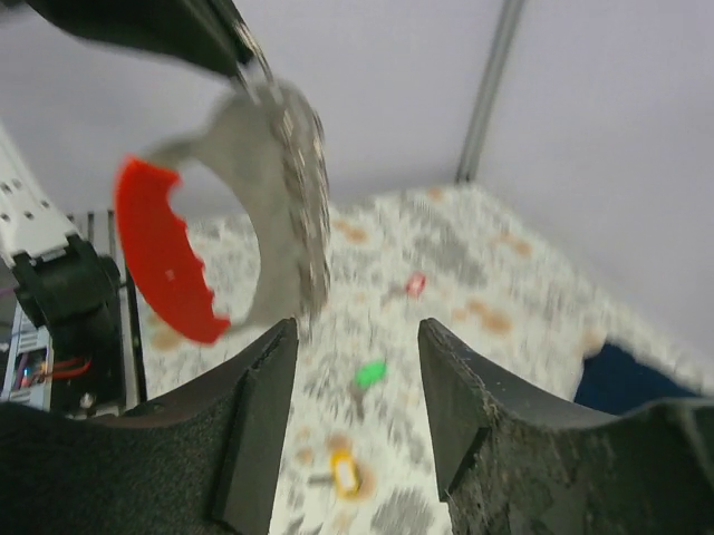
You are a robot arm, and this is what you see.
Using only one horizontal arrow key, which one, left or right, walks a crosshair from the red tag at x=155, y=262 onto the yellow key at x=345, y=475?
Right
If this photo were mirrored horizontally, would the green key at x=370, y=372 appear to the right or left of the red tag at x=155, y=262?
Left
